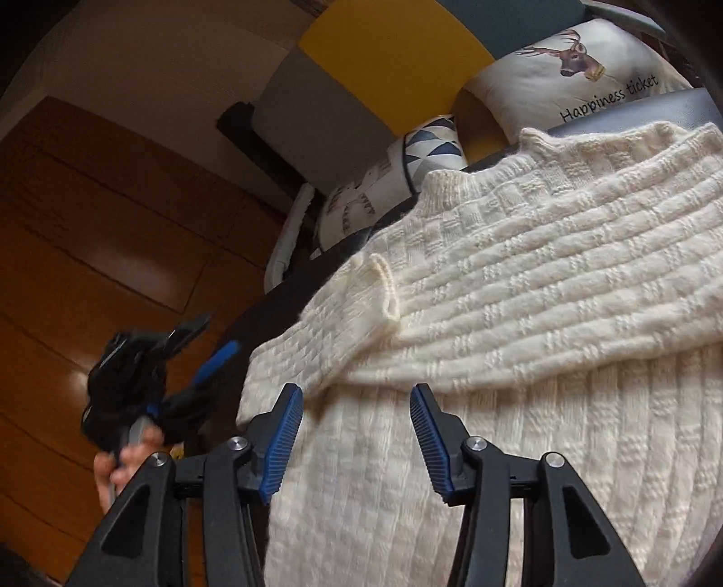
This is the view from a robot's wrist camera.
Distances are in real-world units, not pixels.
distance from the point at (288, 120) to the point at (227, 319) is roughly 851mm
From the viewpoint of this photo, the point at (136, 210) is 933mm away.
The point at (204, 173) appears at a camera distance of 1188mm.
From the lens, the point at (276, 358) is about 344mm away.
The straight-line distance between the point at (276, 358) and the point at (204, 173) is 1362mm.
The offset in depth of the point at (288, 120) relative to the point at (376, 427) is 548mm.
The point at (227, 319) has a depth from the camera of 1149mm.
From where the picture was taken, the point at (251, 280) is about 1268mm away.
